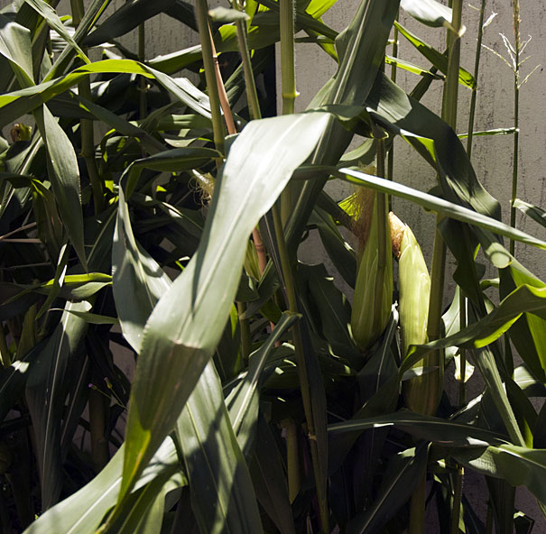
- depth reading for the green leaf located at <211, 279>: 95.5 centimetres.
- the surface at <123, 264> depth: 124.5 centimetres.
- distance from camera to the surface at <152, 423>: 94.3 centimetres.
- distance camera to the surface at <253, 396>: 132.2 centimetres.
- camera range to the surface at <213, 283>: 95.3 centimetres.
- distance between the green leaf located at <211, 279> and the surface at <213, 283>: 0.6 centimetres.
